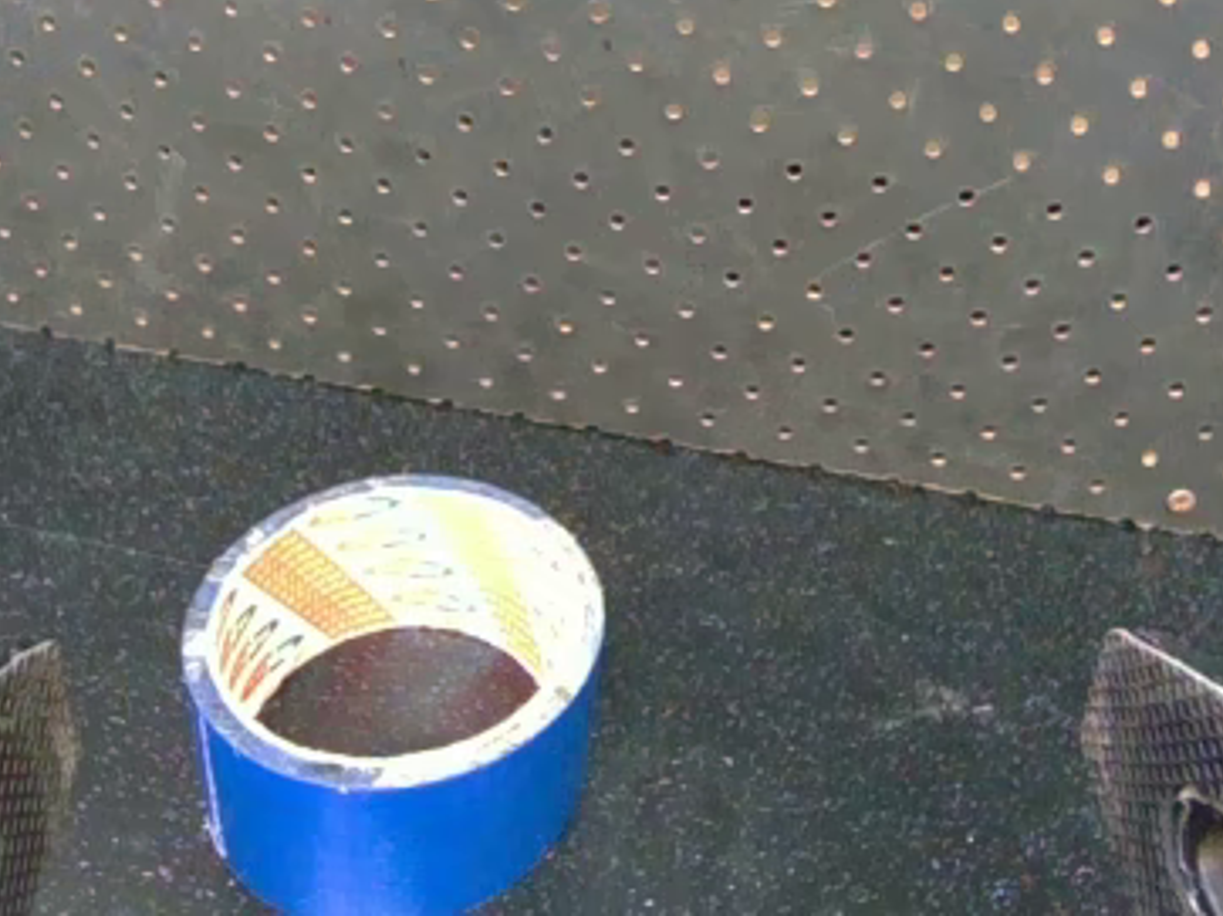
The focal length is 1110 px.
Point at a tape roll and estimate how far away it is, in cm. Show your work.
Position in the image: (373, 833)
Endpoints: (190, 696), (592, 696)
Span in pixels = 592 - 190 = 402 px
True span ≈ 8.1 cm
Distance = focal length * true span / span in pixels = 1110 * 8.1 / 402 = 22.4 cm
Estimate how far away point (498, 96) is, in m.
0.343
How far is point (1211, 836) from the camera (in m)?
0.081
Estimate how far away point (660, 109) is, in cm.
33.5
